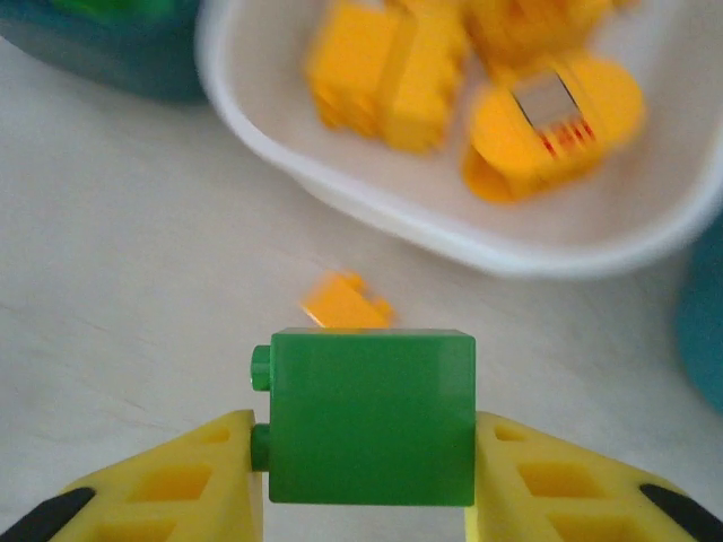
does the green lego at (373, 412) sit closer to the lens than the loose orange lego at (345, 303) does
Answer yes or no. yes
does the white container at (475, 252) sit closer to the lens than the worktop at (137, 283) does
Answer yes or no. yes
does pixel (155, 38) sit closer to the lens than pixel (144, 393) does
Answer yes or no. yes
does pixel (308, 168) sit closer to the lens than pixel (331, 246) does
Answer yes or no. yes
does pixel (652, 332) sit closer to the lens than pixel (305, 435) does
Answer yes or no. no
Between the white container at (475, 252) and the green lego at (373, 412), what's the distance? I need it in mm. 62mm
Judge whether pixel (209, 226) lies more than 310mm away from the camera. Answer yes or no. no
